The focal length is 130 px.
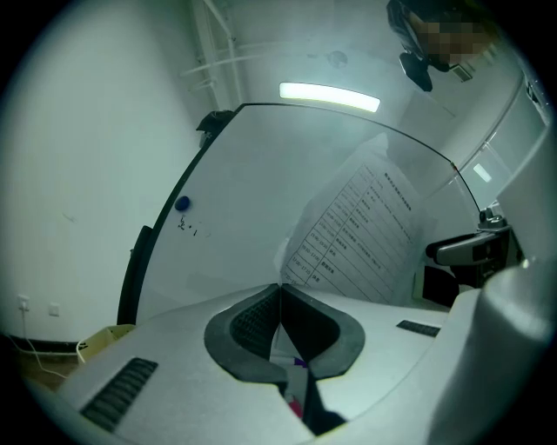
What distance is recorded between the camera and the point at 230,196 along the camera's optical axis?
0.216 meters

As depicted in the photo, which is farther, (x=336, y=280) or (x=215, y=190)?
(x=215, y=190)

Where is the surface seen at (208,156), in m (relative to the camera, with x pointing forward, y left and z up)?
(0.270, 0.166, 0.157)

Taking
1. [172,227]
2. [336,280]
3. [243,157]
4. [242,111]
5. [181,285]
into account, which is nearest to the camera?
[336,280]

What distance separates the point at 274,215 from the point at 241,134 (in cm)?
27.3

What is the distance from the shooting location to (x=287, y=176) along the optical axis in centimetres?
23.6

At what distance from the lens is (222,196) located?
0.709 ft

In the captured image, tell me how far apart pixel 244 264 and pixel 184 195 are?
0.172 metres

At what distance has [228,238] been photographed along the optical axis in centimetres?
18.3

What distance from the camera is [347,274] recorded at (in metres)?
0.134

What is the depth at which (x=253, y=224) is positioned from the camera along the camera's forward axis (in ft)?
0.633

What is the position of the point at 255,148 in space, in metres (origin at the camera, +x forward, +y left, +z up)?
(0.278, 0.054, 0.171)

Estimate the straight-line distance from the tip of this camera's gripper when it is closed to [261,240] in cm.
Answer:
8.3

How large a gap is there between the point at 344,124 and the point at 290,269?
0.491m

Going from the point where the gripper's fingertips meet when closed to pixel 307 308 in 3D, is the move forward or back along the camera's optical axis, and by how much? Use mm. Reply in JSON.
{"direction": "back", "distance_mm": 39}

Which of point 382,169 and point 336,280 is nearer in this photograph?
point 336,280

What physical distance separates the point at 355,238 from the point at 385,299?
0.102 meters

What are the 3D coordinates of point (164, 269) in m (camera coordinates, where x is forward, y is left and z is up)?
(0.160, 0.176, -0.075)

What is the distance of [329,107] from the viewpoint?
444mm

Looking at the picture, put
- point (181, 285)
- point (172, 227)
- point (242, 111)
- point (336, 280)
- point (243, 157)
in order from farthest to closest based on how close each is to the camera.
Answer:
point (242, 111), point (243, 157), point (172, 227), point (181, 285), point (336, 280)

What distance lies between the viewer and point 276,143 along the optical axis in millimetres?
286

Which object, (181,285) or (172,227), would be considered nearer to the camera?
(181,285)

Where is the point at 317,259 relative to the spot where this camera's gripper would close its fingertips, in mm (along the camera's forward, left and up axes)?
(22, -33, 14)

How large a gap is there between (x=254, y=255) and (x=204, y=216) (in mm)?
107

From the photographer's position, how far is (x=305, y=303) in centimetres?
7.4

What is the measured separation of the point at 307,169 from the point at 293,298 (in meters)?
0.228

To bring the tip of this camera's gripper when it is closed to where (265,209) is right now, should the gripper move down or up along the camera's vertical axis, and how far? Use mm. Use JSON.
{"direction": "up", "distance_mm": 74}
